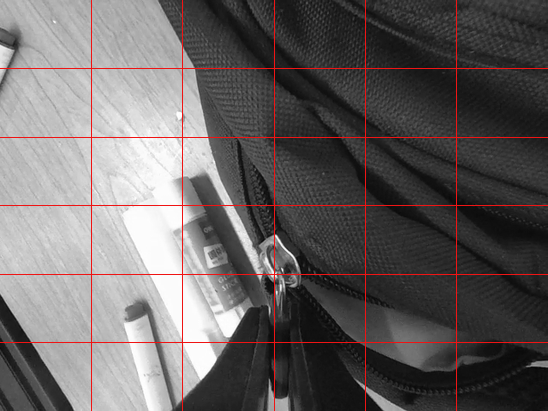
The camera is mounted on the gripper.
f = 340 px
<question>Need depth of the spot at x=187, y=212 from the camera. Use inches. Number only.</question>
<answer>6.4</answer>
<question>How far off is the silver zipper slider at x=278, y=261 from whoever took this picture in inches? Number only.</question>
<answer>3.3</answer>
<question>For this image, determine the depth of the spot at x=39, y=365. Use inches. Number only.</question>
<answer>9.1</answer>
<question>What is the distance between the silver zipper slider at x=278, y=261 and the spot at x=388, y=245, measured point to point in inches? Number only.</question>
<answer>1.1</answer>
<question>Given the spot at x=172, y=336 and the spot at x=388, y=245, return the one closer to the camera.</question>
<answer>spot at x=388, y=245</answer>
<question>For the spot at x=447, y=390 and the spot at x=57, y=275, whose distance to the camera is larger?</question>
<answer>spot at x=57, y=275</answer>
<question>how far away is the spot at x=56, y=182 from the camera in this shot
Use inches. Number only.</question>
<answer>8.0</answer>
